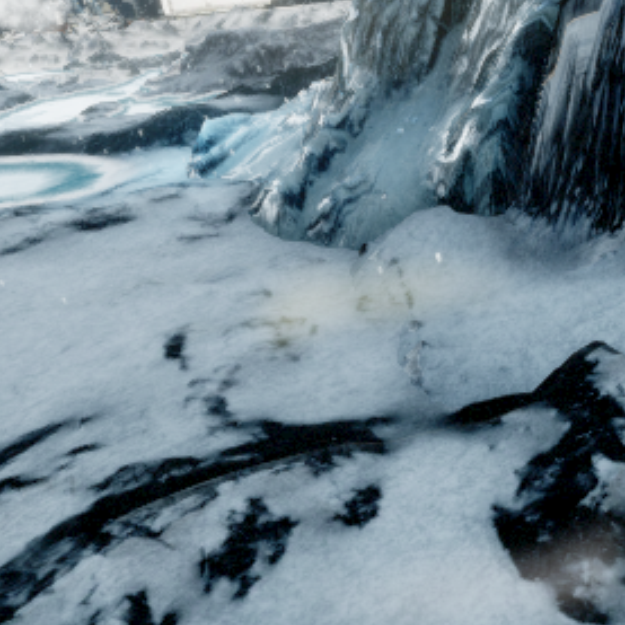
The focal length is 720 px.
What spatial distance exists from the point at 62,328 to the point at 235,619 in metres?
6.24

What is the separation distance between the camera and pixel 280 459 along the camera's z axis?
5650mm

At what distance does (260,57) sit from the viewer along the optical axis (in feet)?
86.7

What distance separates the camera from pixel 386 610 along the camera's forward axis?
419cm

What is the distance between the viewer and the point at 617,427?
502cm

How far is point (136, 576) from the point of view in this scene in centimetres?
459

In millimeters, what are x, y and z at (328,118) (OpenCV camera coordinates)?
(339, -2887, 11797)

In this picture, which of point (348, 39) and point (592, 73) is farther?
point (348, 39)

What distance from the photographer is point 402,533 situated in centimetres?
476

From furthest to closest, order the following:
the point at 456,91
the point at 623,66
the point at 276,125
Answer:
the point at 276,125 > the point at 456,91 > the point at 623,66

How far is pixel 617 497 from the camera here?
14.7 ft

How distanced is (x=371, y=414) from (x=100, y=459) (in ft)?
7.66

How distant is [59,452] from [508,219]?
18.9 ft

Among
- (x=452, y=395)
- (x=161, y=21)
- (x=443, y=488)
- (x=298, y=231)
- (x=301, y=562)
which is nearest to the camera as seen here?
(x=301, y=562)

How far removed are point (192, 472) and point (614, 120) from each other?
544 cm

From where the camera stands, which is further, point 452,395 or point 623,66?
point 623,66

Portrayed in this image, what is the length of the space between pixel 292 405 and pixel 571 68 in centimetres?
473

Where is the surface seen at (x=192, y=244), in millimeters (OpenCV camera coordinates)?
(-1779, -957, 12035)

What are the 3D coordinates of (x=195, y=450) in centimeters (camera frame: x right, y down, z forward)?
(-96, 119, 618)

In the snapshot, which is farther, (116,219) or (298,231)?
(116,219)

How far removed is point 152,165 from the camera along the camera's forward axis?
57.9 feet

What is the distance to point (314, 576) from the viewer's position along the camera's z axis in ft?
14.8

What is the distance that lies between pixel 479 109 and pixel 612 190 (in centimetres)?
239
